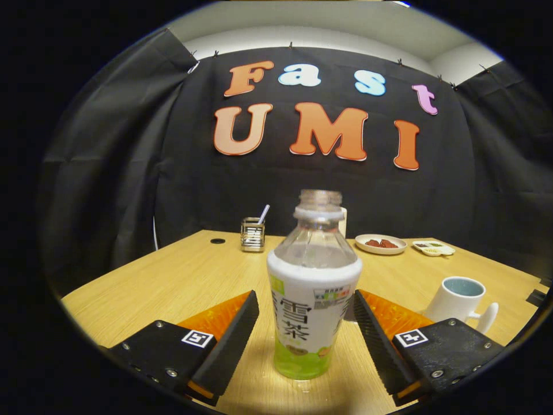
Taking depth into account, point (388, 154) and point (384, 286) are 72.3 cm apart.
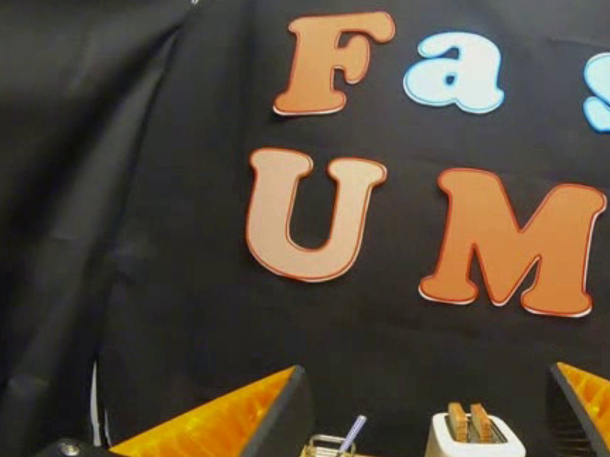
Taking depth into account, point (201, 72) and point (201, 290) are 60.6 cm apart.
